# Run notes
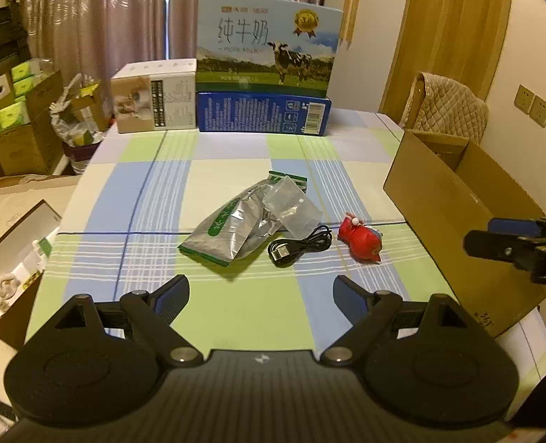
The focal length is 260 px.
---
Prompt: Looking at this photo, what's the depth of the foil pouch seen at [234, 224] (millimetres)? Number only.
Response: 313

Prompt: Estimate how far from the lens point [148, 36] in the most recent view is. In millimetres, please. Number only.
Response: 1076

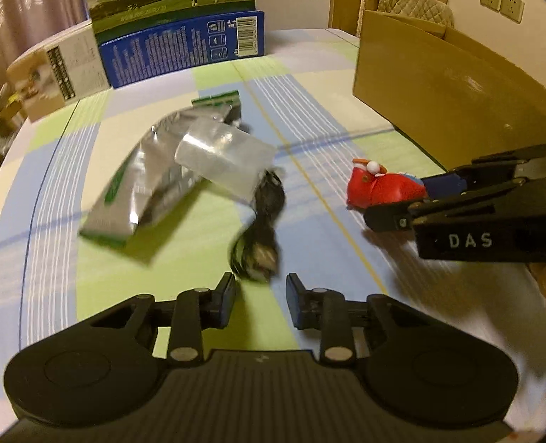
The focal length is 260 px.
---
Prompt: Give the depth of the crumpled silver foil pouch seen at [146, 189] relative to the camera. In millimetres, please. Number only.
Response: 178

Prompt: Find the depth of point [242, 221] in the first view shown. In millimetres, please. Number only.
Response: 318

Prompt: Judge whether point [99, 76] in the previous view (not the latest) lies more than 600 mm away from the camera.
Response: Yes.

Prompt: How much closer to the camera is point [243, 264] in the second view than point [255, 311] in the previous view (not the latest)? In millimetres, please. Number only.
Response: 118

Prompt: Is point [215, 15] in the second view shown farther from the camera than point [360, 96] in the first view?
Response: No.

